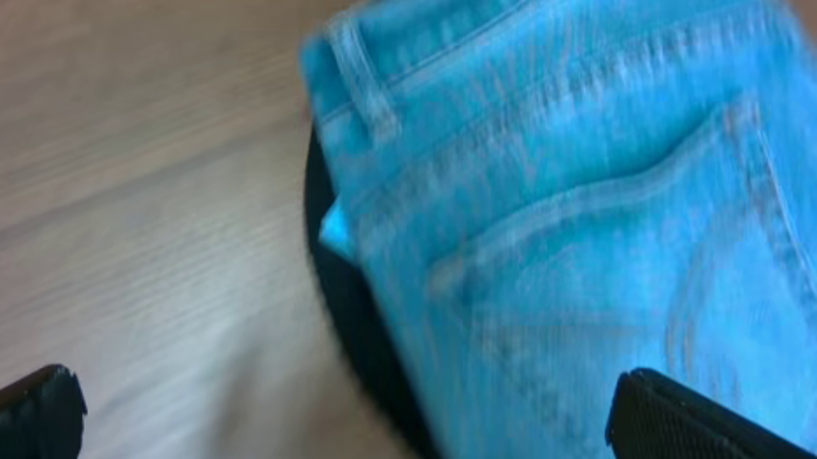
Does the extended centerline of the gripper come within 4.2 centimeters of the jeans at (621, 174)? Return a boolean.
false
